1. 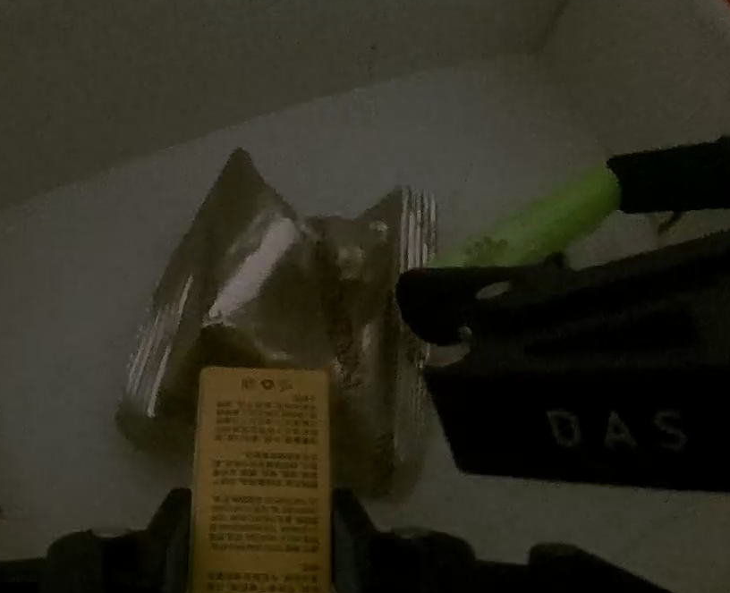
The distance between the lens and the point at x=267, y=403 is 13.1 centimetres.
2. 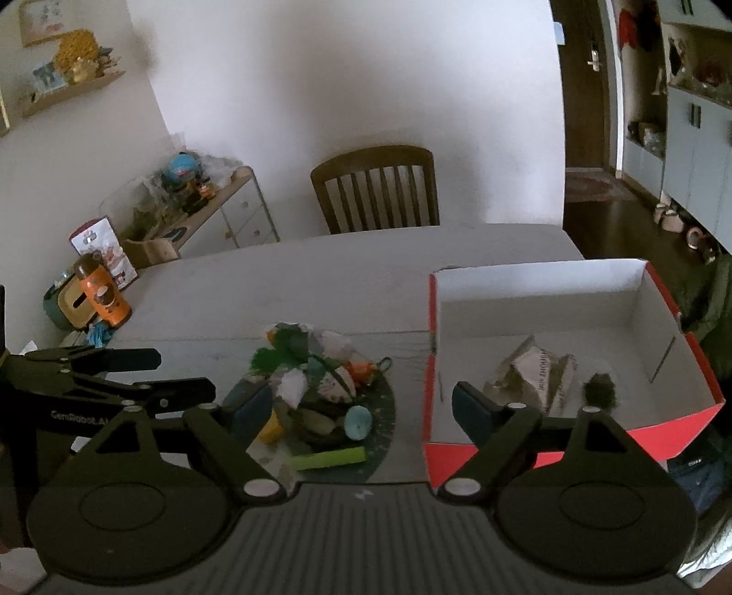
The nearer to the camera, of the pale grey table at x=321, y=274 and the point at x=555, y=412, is the point at x=555, y=412.
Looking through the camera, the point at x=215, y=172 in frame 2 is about 121.4 centimetres away.
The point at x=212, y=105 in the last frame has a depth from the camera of 111.0 centimetres.
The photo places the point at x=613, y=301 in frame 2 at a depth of 33.8 centimetres.
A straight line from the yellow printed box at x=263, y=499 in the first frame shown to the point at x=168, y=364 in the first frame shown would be 5.8 centimetres long.
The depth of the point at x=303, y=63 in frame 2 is 98.9 centimetres.
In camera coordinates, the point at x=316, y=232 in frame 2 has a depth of 147.1 centimetres.
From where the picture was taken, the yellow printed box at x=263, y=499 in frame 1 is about 12.1 centimetres away.
